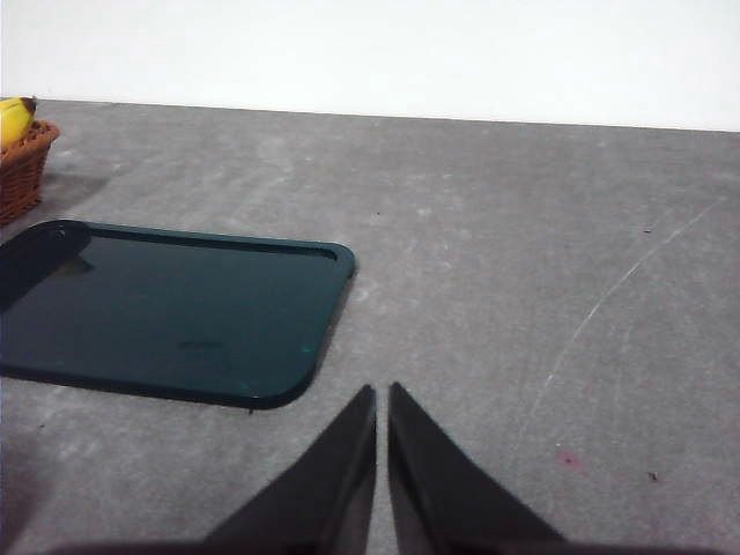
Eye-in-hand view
Query: Give me the range from the camera to the surface at [642, 29].
A. 24 inches
B. 80 inches
C. 44 inches
Result: A
Query: How much is the distance from the surface at [642, 29] to the surface at [138, 475]?
A. 12 inches
B. 26 inches
Result: B
Query: Is it the surface at [73, 282] or the surface at [138, 475] that's farther from the camera?
A. the surface at [73, 282]
B. the surface at [138, 475]
Result: A
Query: depth of the surface at [490, 282]
A. 7 inches
B. 3 inches
C. 31 inches
D. 15 inches
Result: D
Query: Say how far the surface at [343, 435] is from the surface at [490, 282].
A. 2 inches
B. 6 inches
C. 12 inches
D. 3 inches
Result: C
Query: How far is it from the surface at [51, 32] over to the surface at [310, 59]?
A. 15 inches
B. 27 inches
C. 8 inches
Result: A
Query: What's the distance to the surface at [343, 435] from the camera position?
A. 4 inches
B. 6 inches
C. 3 inches
Result: A
